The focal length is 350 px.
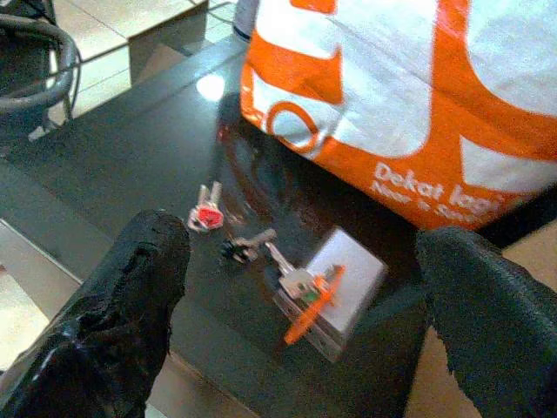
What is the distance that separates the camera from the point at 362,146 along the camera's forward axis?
281 millimetres

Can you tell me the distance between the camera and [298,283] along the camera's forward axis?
27.0cm

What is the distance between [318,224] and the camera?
0.314 metres

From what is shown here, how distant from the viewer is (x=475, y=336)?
0.076 meters

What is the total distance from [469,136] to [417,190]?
6.0cm

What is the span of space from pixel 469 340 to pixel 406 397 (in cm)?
20.6

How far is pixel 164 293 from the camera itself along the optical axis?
0.078m

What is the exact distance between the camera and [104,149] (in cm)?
30.0

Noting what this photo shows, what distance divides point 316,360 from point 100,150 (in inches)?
9.53

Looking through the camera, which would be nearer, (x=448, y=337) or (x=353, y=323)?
(x=448, y=337)

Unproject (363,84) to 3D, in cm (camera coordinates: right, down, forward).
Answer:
(6.1, -8.6, 25.1)

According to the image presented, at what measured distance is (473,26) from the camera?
0.653 ft

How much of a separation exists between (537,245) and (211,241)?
217mm

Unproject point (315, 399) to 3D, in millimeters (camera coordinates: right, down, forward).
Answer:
(24, 129, 233)

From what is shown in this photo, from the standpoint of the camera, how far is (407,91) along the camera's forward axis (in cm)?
23.8

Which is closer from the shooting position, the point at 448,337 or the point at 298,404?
the point at 448,337

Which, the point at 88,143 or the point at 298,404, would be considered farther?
the point at 88,143
